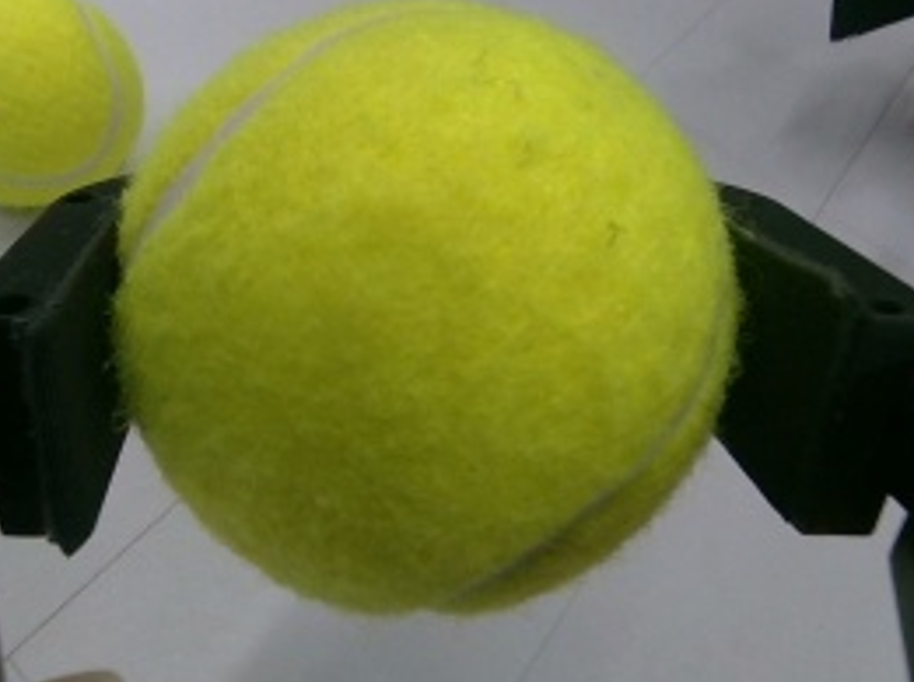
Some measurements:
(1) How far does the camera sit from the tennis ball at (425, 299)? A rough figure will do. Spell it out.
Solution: seven centimetres
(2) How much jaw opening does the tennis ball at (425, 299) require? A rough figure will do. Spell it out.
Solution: seven centimetres
